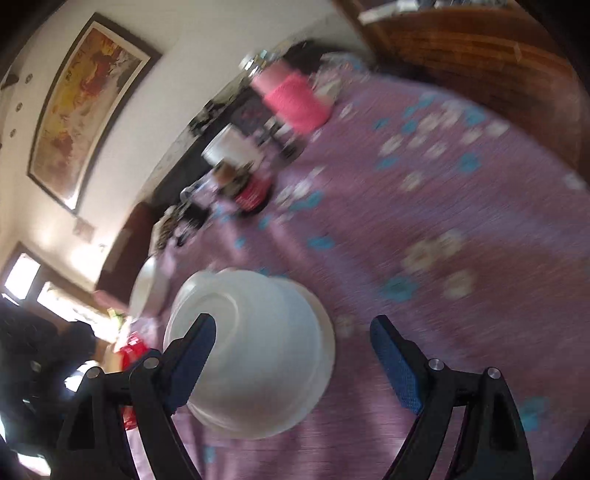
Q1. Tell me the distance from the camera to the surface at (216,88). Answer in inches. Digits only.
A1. 49.7

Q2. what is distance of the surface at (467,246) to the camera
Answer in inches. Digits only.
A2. 4.8

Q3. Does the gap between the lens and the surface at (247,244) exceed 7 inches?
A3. yes

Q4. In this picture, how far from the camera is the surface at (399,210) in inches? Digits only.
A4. 7.0

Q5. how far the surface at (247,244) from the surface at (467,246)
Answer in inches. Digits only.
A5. 10.4

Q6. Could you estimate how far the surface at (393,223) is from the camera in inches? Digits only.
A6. 6.9

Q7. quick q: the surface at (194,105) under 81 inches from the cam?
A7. yes

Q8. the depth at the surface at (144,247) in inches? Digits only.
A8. 61.4

